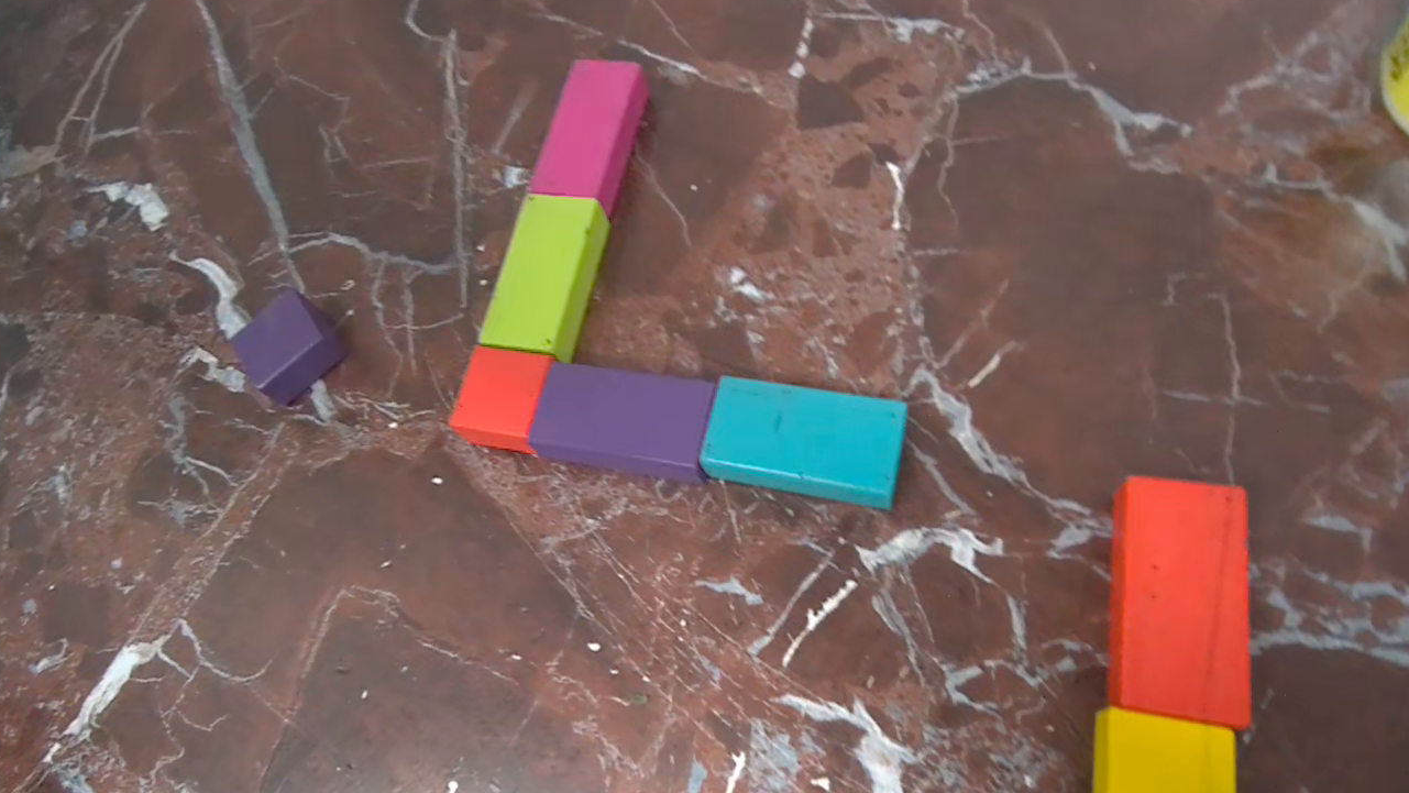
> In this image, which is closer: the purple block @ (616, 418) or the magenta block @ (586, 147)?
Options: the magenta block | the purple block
the purple block
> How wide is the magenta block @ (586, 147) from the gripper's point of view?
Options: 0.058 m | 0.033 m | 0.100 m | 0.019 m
0.033 m
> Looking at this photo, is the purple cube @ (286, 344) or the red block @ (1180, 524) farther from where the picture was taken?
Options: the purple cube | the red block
the purple cube
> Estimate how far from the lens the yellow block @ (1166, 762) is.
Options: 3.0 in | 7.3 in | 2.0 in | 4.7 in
7.3 in
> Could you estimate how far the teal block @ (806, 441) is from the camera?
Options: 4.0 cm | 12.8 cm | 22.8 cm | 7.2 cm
22.8 cm
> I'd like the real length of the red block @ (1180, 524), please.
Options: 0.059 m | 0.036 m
0.059 m
